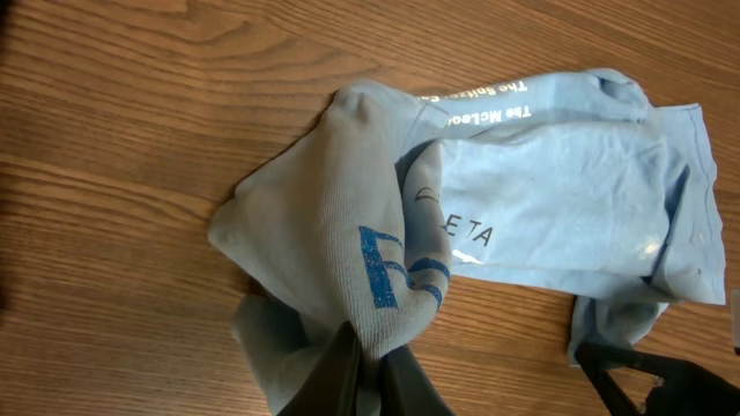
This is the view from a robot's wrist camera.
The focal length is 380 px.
So is the surface at x=156, y=346 further from the camera than 13 centimeters, would you say?

Yes.

Let me know the depth of the surface at x=461, y=332. [centimetres]

29.5

Give me the range from the camera to the surface at x=199, y=253. [centimetres]

24.7

From the camera, how far is the surface at x=35, y=327? [centimetres]

22.7

Camera-wise, the surface at x=197, y=93 or the surface at x=601, y=62, which is closer?

surface at x=197, y=93

